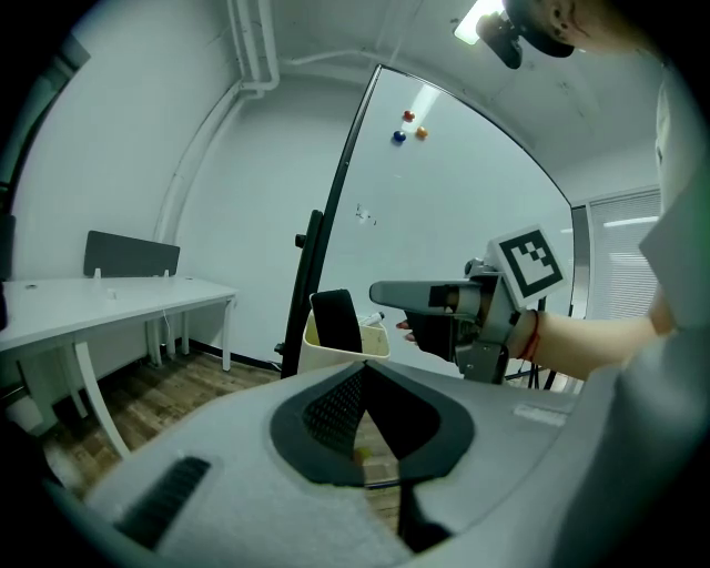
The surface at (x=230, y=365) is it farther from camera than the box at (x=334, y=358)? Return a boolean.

True

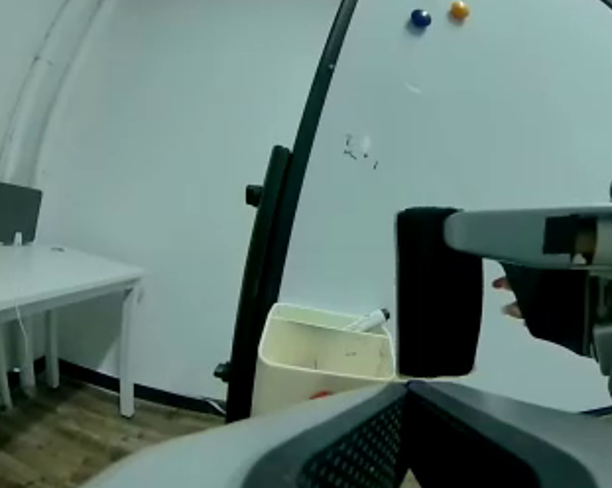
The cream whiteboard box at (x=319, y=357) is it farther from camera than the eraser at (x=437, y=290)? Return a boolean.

True

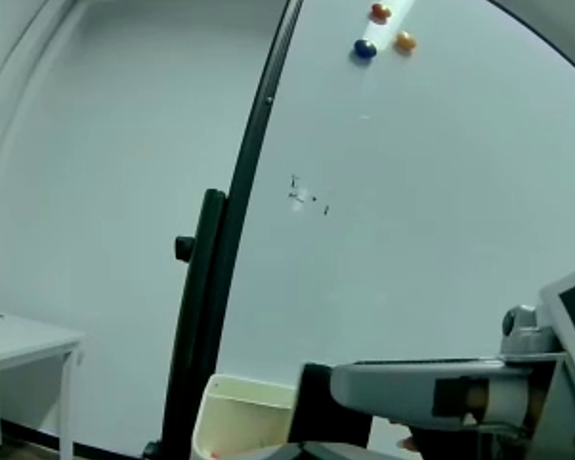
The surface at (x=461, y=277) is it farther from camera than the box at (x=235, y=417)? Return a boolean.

True

